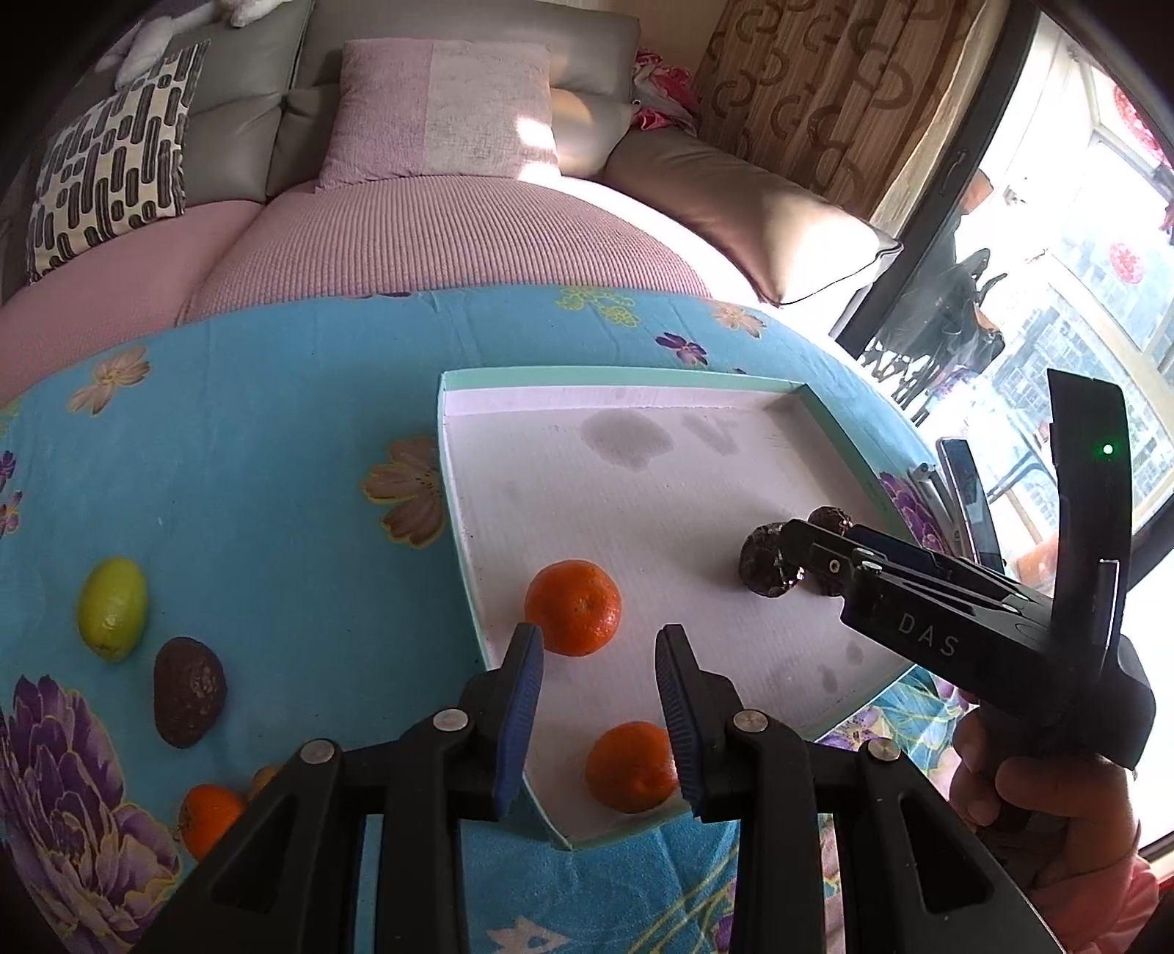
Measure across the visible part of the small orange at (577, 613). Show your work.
Actual size ≈ 3.8 cm
Opposite edges: (545, 568), (602, 646)
Size in the image = √((602 - 545)² + (646 - 568)²) = 97 px
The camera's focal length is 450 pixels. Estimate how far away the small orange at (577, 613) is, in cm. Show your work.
Distance from the camera = focal length · actual size / size in the image = 450 · 3.8 / 97 = 17.6 cm
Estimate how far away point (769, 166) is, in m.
0.810
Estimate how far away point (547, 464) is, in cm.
24.7
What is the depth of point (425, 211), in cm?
42.2
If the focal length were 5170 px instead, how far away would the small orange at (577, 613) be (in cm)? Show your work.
Distance from the camera = focal length · actual size / size in the image = 5170 · 3.8 / 97 = 202.5 cm
